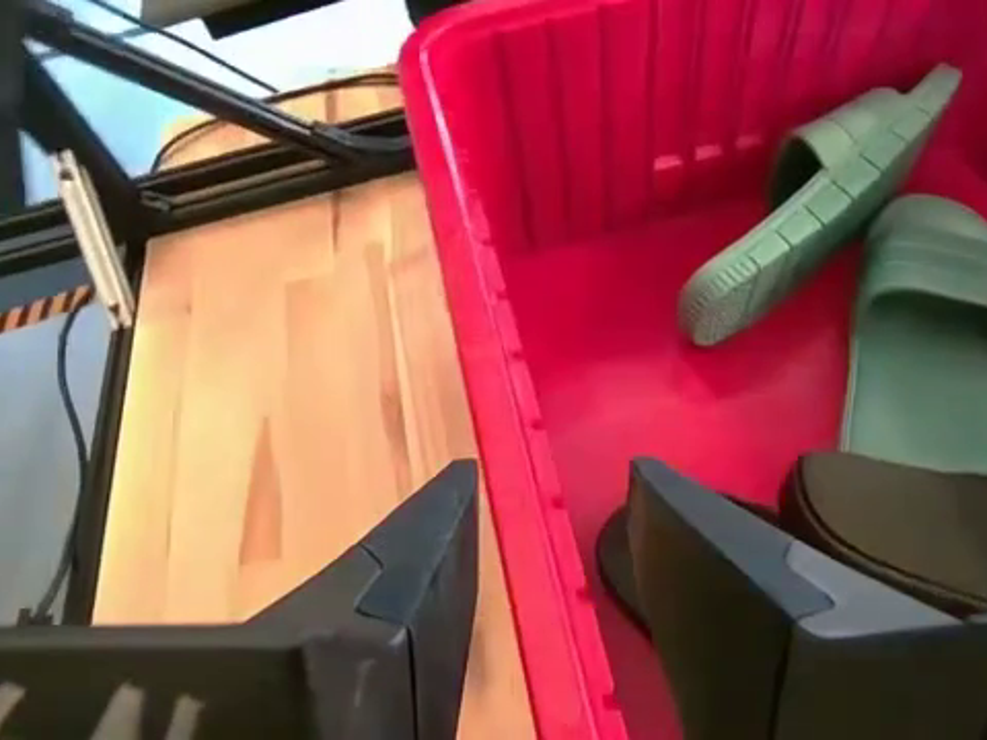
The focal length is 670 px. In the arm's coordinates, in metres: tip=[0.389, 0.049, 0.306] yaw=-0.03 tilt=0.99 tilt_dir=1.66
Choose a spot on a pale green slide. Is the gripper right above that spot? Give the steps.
Pale green slide: at (848, 155)
Where the gripper would land: (616, 736)
Offset right in the picture ≈ 0.183 m
Offset up in the picture ≈ 0.314 m
Picture right, in the arm's axes = (cos(yaw), sin(yaw)) = (cos(-0.03), sin(-0.03)) = (1.000, -0.030)
Picture up, in the arm's axes = (-sin(yaw), cos(yaw)) = (0.030, 1.000)
Move = offset right * picture right + offset up * picture up = 0.183 * (1.000, -0.030) + 0.314 * (0.030, 1.000) = (0.192, 0.309) m
Target = tip + move = (0.389, 0.049) + (0.192, 0.309) = (0.581, 0.358) m
Length of the move = sqrt(0.192^2 + 0.309^2) = 0.364 m
Lined up (within 0.02 m)? 0.364 >= 0.02, so no
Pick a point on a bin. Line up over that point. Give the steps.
Bin: at (605, 109)
Where the gripper would land: (616, 736)
Offset right in the picture ≈ 0.032 m
Offset up in the picture ≈ 0.358 m
Picture right, in the arm's axes = (cos(yaw), sin(yaw)) = (cos(-0.03), sin(-0.03)) = (1.000, -0.030)
Picture up, in the arm's axes = (-sin(yaw), cos(yaw)) = (0.030, 1.000)
Move = offset right * picture right + offset up * picture up = 0.032 * (1.000, -0.030) + 0.358 * (0.030, 1.000) = (0.043, 0.357) m
Target = tip + move = (0.389, 0.049) + (0.043, 0.357) = (0.432, 0.406) m
Length of the move = sqrt(0.043^2 + 0.357^2) = 0.360 m
Already lined up (within 0.02 m)? 0.360 >= 0.02, so no
